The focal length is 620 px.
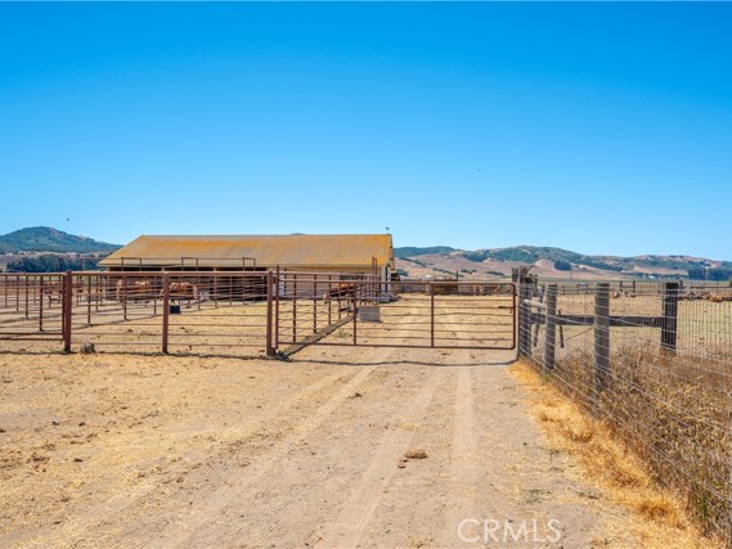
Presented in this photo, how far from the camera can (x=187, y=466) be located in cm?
616

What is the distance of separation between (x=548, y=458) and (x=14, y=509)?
492 cm

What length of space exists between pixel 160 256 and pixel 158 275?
31.4m

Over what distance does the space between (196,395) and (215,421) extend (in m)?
1.82

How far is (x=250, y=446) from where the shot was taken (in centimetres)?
687

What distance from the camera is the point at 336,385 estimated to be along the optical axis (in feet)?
35.2

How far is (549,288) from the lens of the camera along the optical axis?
33.3 ft

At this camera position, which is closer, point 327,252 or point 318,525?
point 318,525

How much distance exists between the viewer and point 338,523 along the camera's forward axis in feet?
15.5

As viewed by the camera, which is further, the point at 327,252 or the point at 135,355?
the point at 327,252

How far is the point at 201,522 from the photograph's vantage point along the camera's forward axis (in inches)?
187

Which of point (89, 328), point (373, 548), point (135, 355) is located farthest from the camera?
point (89, 328)

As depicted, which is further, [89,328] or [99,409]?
[89,328]

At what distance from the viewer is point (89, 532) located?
4577mm

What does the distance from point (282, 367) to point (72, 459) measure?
6.40 m

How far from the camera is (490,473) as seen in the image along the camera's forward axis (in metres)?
5.87

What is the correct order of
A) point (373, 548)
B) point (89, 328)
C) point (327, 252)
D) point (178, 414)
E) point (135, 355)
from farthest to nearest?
point (327, 252)
point (89, 328)
point (135, 355)
point (178, 414)
point (373, 548)

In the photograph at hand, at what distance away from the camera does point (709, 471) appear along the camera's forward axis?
451 centimetres

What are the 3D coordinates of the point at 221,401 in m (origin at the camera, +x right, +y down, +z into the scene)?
(-2.18, 1.93, 9.32)

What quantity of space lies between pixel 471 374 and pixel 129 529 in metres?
8.10

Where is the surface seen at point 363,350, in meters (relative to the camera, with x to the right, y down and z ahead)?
(-0.07, 1.84, 15.02)

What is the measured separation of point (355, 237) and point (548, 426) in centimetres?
3989

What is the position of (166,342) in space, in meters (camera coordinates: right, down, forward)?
(-4.57, 1.56, 14.09)
